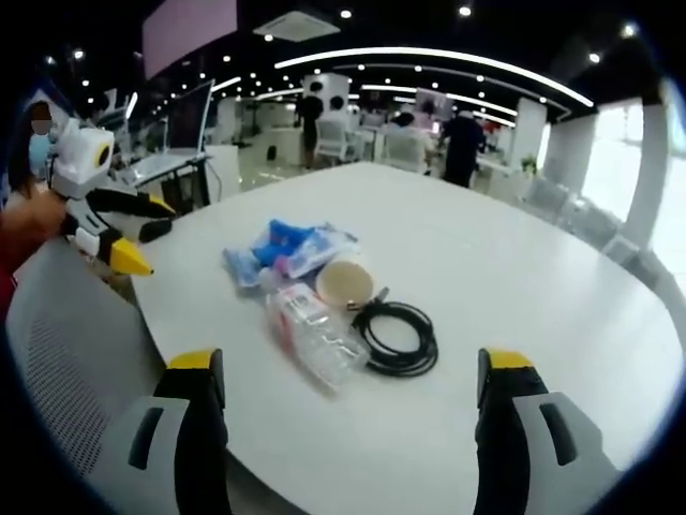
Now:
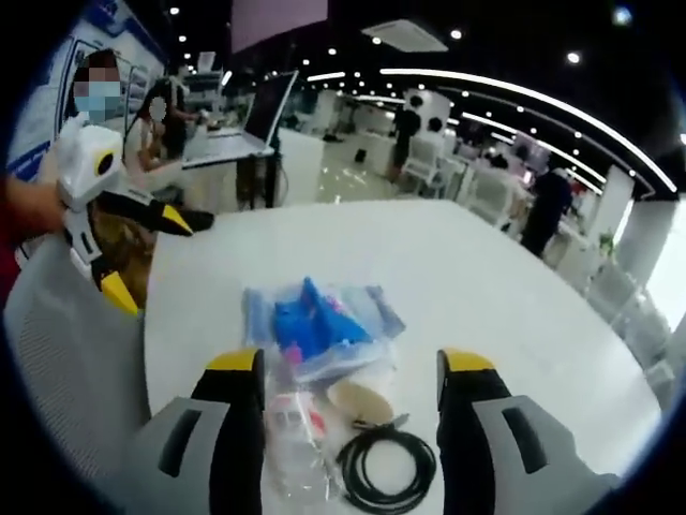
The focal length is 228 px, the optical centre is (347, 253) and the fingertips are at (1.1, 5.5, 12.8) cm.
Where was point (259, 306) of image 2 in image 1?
[239, 260]
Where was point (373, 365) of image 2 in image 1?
[344, 250]
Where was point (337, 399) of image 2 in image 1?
[326, 290]
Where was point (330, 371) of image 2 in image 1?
[315, 262]
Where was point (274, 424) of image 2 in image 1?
[288, 311]
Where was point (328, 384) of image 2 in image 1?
[316, 274]
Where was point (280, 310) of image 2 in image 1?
[258, 251]
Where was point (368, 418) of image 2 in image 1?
[356, 299]
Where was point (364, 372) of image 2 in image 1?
[340, 255]
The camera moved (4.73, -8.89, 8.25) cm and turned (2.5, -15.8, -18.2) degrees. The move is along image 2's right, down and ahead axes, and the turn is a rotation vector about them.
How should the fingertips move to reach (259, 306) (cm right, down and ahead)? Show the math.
Same point in image 1: (239, 260)
Lens distortion: too large to triangulate
Estimated depth ≈ 29.7 cm
Right of the camera ≈ -12.3 cm
Down from the camera ≈ 7.5 cm
Offset = (right, down, depth) - fingertips = (-12.3, 7.5, 29.7) - (1.1, 5.5, 12.8) = (-13.4, 2.0, 16.9) cm
Would the fingertips close on that exact spot? no
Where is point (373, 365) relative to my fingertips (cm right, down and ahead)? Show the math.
Same point in image 1: (344, 250)
Lens distortion: too large to triangulate
Estimated depth ≈ 20.1 cm
Right of the camera ≈ 2.5 cm
Down from the camera ≈ 10.9 cm
Offset = (right, down, depth) - fingertips = (2.5, 10.9, 20.1) - (1.1, 5.5, 12.8) = (1.4, 5.4, 7.3) cm
Would the fingertips close on that exact spot? no
